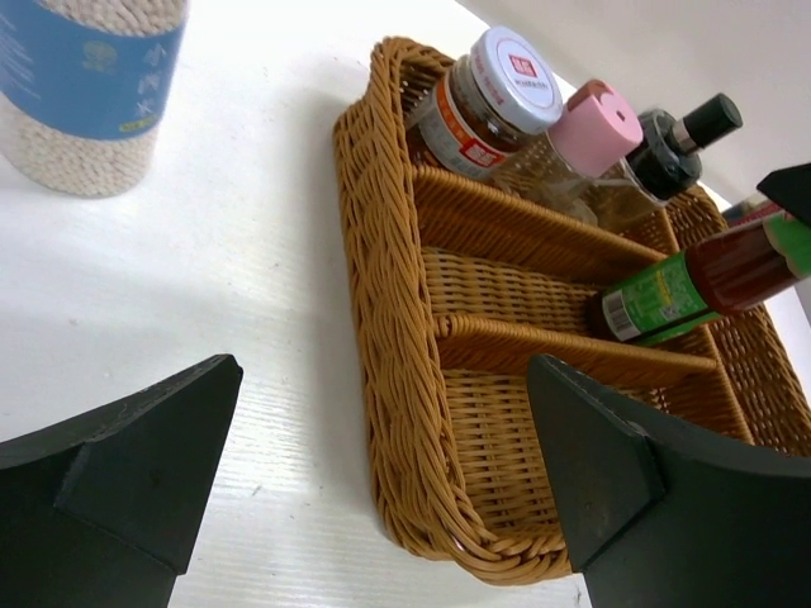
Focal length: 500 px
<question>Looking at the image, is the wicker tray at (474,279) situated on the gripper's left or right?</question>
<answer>right</answer>
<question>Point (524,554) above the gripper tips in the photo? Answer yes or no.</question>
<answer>No</answer>
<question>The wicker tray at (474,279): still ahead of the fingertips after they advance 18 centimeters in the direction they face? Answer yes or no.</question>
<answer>No</answer>
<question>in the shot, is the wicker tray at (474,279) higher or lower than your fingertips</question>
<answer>Higher</answer>
